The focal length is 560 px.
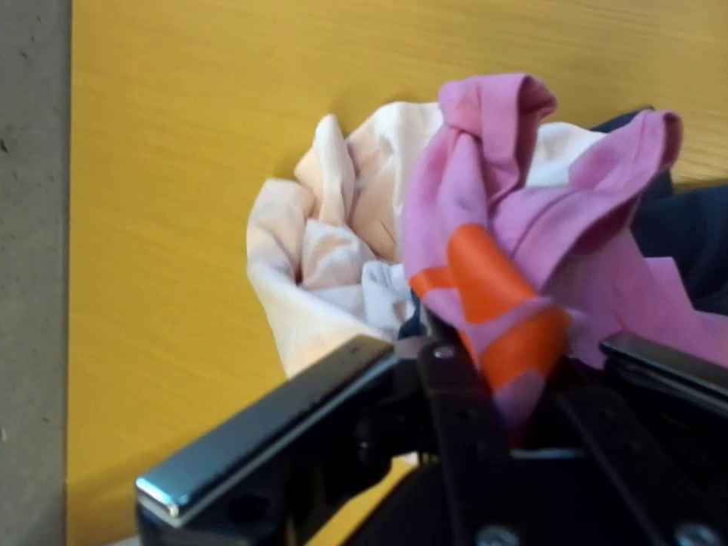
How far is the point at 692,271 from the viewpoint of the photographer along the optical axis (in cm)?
31.9

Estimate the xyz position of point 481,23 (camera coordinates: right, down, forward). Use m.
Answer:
(0.072, -0.153, 0.342)

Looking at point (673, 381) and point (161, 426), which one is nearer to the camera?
point (673, 381)

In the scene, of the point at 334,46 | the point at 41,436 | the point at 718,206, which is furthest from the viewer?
the point at 41,436

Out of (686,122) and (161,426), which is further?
(161,426)

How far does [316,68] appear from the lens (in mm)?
391

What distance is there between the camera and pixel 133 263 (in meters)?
0.504

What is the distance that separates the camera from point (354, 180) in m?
0.363

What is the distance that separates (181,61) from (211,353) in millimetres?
244

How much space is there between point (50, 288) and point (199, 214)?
184mm

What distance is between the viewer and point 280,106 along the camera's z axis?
40.9 cm

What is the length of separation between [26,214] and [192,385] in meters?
0.207

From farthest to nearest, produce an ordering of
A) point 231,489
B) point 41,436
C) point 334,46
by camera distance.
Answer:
point 41,436 → point 334,46 → point 231,489

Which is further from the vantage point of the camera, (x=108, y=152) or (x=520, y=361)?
(x=108, y=152)

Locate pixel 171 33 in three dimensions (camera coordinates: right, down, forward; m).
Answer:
(-0.148, -0.183, 0.429)

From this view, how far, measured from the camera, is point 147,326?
0.517 m

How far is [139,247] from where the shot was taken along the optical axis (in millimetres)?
496

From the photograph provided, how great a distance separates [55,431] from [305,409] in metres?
0.588

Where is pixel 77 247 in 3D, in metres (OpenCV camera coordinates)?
(-0.267, -0.024, 0.524)

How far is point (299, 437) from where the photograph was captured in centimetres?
9.8

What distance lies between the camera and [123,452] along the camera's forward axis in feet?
1.882

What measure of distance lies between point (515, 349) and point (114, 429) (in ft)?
1.815

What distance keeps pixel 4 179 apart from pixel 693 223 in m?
0.506
